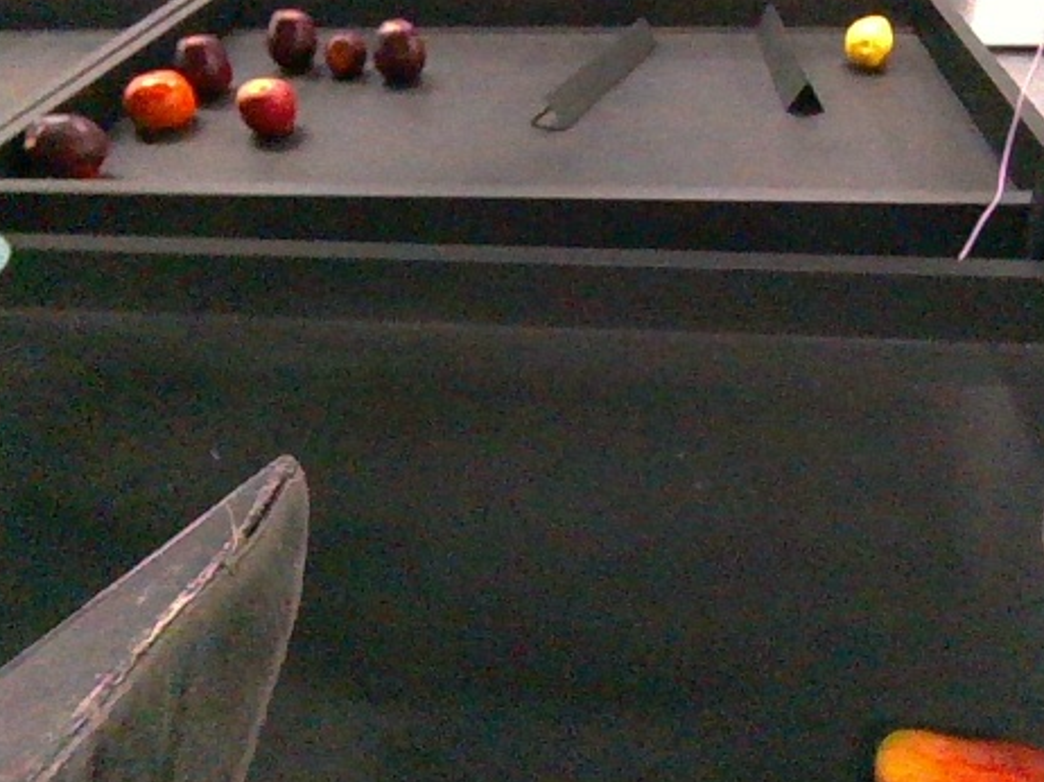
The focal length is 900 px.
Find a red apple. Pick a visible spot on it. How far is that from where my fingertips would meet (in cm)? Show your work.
Where the fingertips would meet: at (671, 497), depth ≈ 10.0 cm
Red apple: at (267, 102), depth ≈ 110.9 cm
Ahead = object depth − fingertip depth = 110.9 − 10.0 = 100.9 cm
Right of the fingertips ≈ -42.0 cm
Down from the fingertips ≈ -26.1 cm
Distance = √(ahead² + right² + down²) = √(100.9² + (-42.0)² + (-26.1)²) = 112.4 cm
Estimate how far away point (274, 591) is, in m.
0.089
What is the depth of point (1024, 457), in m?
0.683
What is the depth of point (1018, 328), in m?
0.796
